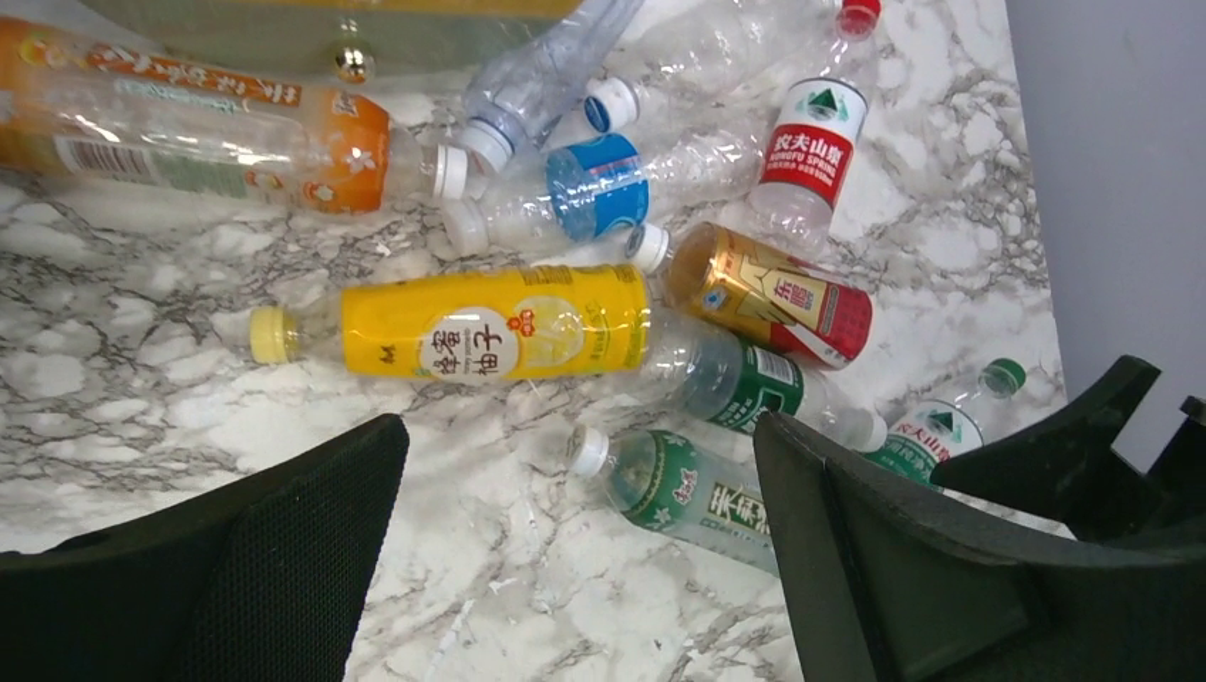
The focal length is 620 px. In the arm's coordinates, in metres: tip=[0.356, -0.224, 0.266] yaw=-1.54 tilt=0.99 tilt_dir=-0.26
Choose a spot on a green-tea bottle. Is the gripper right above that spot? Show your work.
Green-tea bottle: at (697, 498)
Where the gripper would land: (428, 397)
Gap right in the picture ≈ 0.154 m
Gap up in the picture ≈ -0.062 m
Picture right, in the arm's axes = (cos(yaw), sin(yaw)) = (cos(-1.54), sin(-1.54)) = (0.031, -1.000)
Picture up, in the arm's axes = (-sin(yaw), cos(yaw)) = (1.000, 0.031)
Move = gap right * picture right + gap up * picture up = 0.154 * (0.031, -1.000) + (-0.062) * (1.000, 0.031) = (-0.057, -0.156) m
New position = tip + move = (0.356, -0.224) + (-0.057, -0.156) = (0.299, -0.380) m
Distance to move = sqrt((-0.057)^2 + (-0.156)^2) = 0.166 m
Lined up (within 0.02 m)? 0.166 >= 0.02, so no
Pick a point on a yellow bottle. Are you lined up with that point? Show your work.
Yellow bottle: at (498, 324)
Where the gripper would land: (428, 397)
Gap right in the picture ≈ 0.027 m
Gap up in the picture ≈ 0.041 m
Picture right, in the arm's axes = (cos(yaw), sin(yaw)) = (cos(-1.54), sin(-1.54)) = (0.031, -1.000)
Picture up, in the arm's axes = (-sin(yaw), cos(yaw)) = (1.000, 0.031)
Move = gap right * picture right + gap up * picture up = 0.027 * (0.031, -1.000) + 0.041 * (1.000, 0.031) = (0.042, -0.026) m
New position = tip + move = (0.356, -0.224) + (0.042, -0.026) = (0.398, -0.250) m
Distance to move = sqrt(0.042^2 + (-0.026)^2) = 0.049 m
Lined up (within 0.02 m)? 0.049 >= 0.02, so no
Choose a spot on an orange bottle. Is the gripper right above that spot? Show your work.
Orange bottle: at (214, 121)
Where the gripper would land: (428, 397)
Gap right in the picture ≈ -0.109 m
Gap up in the picture ≈ 0.130 m
Picture right, in the arm's axes = (cos(yaw), sin(yaw)) = (cos(-1.54), sin(-1.54)) = (0.031, -1.000)
Picture up, in the arm's axes = (-sin(yaw), cos(yaw)) = (1.000, 0.031)
Move = gap right * picture right + gap up * picture up = -0.109 * (0.031, -1.000) + 0.130 * (1.000, 0.031) = (0.127, 0.113) m
New position = tip + move = (0.356, -0.224) + (0.127, 0.113) = (0.483, -0.111) m
Distance to move = sqrt(0.127^2 + 0.113^2) = 0.170 m
Lined up (within 0.02 m)? 0.170 >= 0.02, so no
